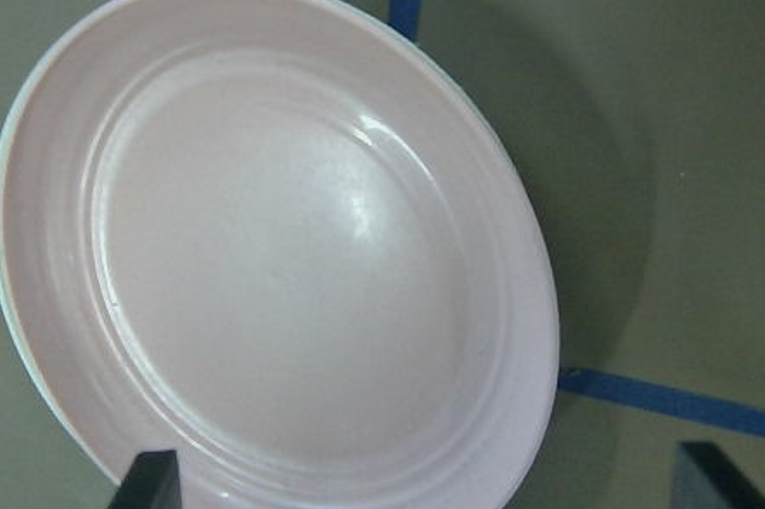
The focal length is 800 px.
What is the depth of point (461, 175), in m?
0.24
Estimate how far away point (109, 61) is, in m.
0.27
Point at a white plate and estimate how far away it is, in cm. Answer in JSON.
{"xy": [270, 260], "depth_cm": 28.1}
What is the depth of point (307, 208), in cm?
27.1
